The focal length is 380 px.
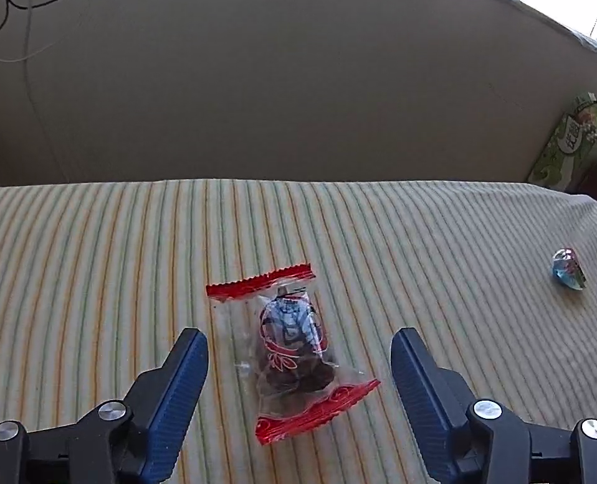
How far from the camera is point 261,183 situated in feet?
0.888

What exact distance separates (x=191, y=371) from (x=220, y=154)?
1.770ft

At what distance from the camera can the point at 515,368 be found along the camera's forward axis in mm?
194

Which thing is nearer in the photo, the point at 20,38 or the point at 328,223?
the point at 328,223

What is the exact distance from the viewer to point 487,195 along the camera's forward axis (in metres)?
0.316

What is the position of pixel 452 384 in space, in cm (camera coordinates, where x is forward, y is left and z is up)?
(7.8, -3.5, -3.3)

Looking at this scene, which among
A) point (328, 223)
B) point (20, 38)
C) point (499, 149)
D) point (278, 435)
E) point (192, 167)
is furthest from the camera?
point (499, 149)

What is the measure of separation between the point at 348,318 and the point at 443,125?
1.936 feet

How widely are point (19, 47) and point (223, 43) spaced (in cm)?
29.9

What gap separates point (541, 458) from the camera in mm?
54

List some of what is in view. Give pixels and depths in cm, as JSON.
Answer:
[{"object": "red packet", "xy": [291, 354], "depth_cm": 14.9}]

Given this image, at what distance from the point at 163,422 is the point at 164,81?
51.8 centimetres

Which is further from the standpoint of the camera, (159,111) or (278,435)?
(159,111)

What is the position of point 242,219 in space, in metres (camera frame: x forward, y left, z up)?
(0.240, 0.036, 0.014)

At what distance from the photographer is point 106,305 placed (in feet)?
0.581

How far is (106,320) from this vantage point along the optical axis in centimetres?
17.2

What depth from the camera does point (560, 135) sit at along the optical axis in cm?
73.6

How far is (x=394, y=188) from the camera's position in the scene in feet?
0.975
